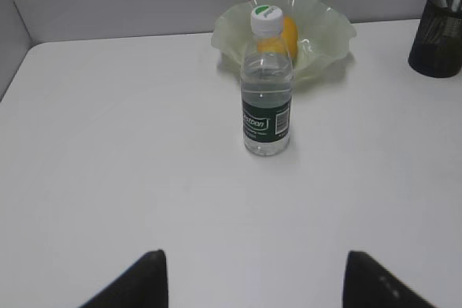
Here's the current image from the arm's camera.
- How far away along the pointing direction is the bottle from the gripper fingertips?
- 31.9cm
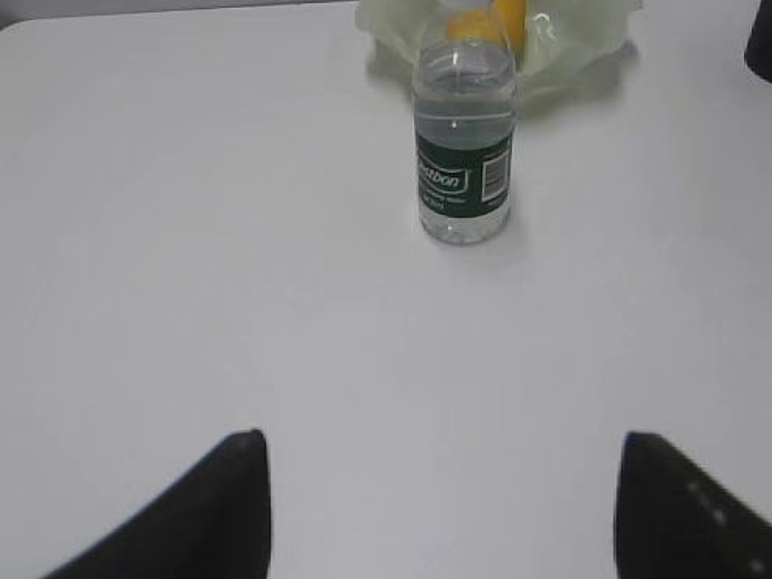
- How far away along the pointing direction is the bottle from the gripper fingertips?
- 31.7cm
